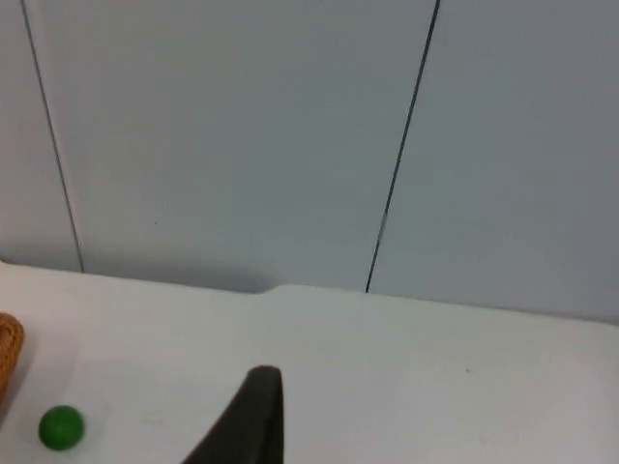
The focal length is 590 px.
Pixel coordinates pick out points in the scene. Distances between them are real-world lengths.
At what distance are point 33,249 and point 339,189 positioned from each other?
17.42 inches

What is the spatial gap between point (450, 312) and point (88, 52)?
554 mm

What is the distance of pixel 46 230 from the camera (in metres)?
0.80

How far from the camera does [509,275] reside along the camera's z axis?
0.79 m

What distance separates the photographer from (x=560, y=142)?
2.112 ft

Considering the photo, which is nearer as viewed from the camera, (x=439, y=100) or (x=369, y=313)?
(x=439, y=100)

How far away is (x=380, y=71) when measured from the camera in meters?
0.60

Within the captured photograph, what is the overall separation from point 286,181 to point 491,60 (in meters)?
0.26

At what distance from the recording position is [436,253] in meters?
0.77

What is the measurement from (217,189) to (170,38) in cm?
19.2

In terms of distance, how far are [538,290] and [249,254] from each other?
1.295ft

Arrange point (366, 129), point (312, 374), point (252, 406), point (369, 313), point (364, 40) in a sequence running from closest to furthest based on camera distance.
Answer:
1. point (252, 406)
2. point (364, 40)
3. point (366, 129)
4. point (312, 374)
5. point (369, 313)

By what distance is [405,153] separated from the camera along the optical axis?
66.6 cm

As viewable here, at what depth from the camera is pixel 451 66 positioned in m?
0.59

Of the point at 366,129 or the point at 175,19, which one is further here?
the point at 366,129

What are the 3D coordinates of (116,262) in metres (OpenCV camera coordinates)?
(-0.269, 0.019, 0.831)

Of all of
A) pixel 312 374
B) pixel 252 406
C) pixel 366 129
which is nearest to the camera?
pixel 252 406

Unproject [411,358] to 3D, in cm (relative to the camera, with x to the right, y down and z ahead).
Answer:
(13.2, 14.0, 75.5)

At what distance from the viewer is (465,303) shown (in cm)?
83.0

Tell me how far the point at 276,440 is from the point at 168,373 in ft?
2.08

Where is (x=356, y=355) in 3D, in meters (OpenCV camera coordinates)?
(0.061, 0.135, 0.748)

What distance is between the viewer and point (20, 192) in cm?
75.7
